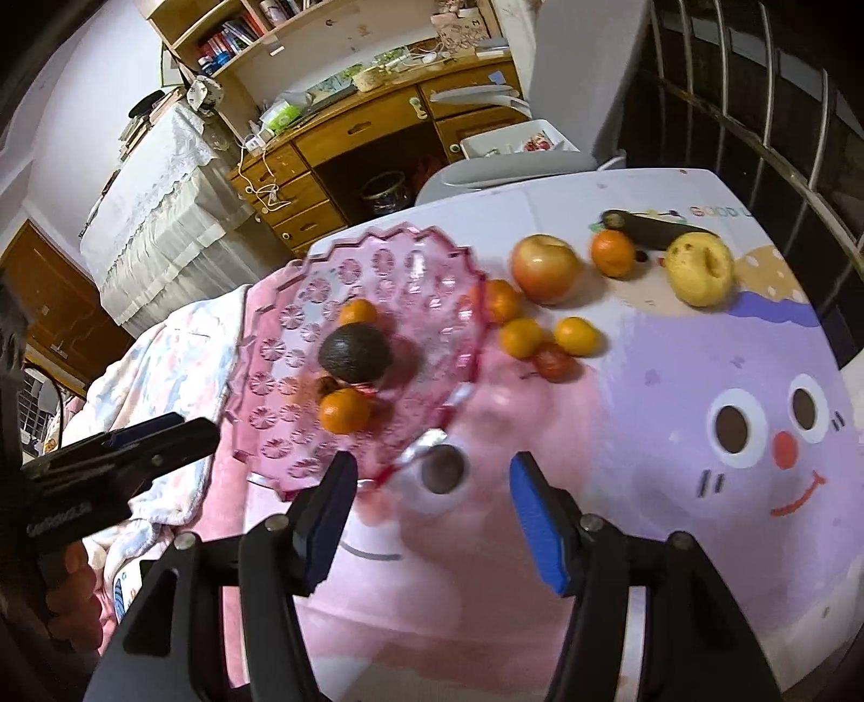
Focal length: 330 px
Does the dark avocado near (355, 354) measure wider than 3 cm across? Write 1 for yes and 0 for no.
1
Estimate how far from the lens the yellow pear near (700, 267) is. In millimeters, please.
around 198 mm
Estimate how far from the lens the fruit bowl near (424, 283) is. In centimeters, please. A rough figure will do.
around 31 cm
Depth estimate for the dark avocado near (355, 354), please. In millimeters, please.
around 278 mm
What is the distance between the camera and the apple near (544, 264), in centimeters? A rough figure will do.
around 25 cm
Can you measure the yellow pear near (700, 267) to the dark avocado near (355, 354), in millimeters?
around 309 mm
